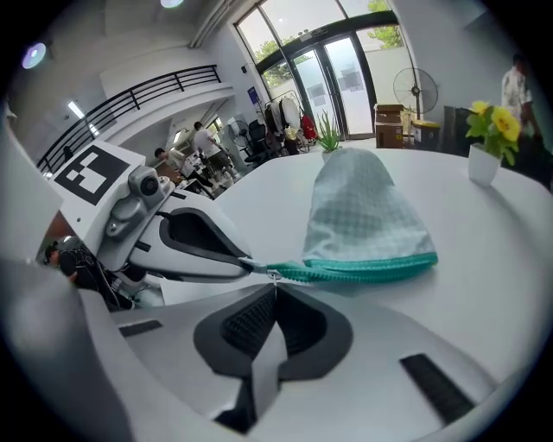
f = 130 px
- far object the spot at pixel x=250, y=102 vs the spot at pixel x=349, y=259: the spot at pixel x=250, y=102
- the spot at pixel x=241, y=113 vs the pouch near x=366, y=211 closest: the pouch near x=366, y=211
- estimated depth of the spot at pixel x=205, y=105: 285.0 centimeters
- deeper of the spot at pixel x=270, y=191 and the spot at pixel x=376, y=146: the spot at pixel x=376, y=146
